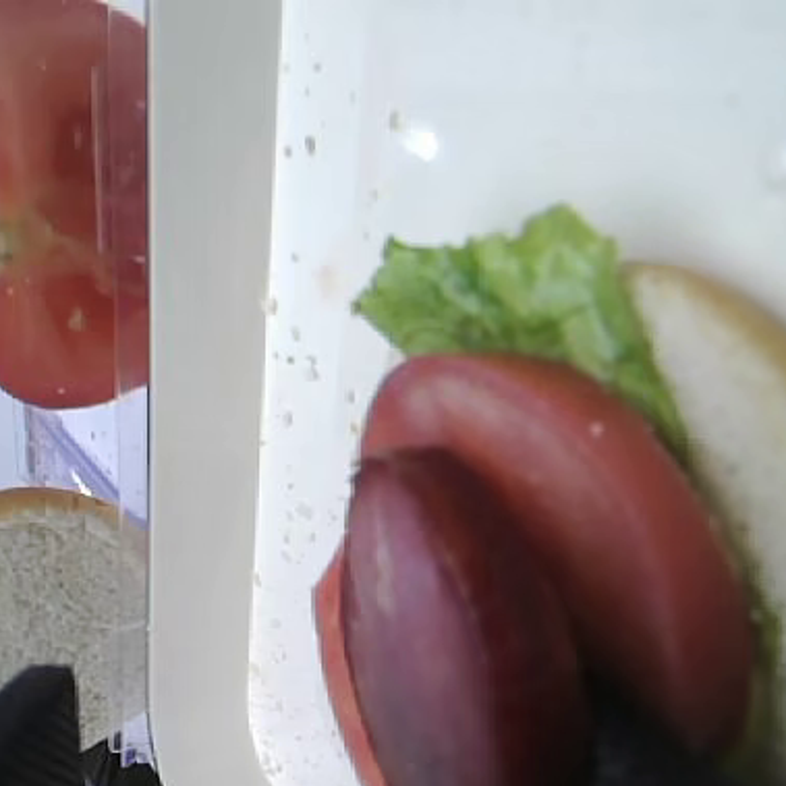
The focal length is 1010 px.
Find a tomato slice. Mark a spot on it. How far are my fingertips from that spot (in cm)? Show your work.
Where the fingertips would meet: pixel (315, 746), depth ≈ 11.9 cm
Tomato slice: pixel (625, 542), depth ≈ 10.4 cm
Ahead = object depth − fingertip depth = 10.4 − 11.9 = -1.5 cm
Right of the fingertips ≈ 3.2 cm
Down from the fingertips ≈ -2.5 cm
Straight-line distance = √(ahead² + right² + down²) = √((-1.5)² + 3.2² + (-2.5)²) = 4.3 cm
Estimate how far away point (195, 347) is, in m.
0.221
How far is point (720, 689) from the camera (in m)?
0.106
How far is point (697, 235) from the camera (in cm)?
12.2
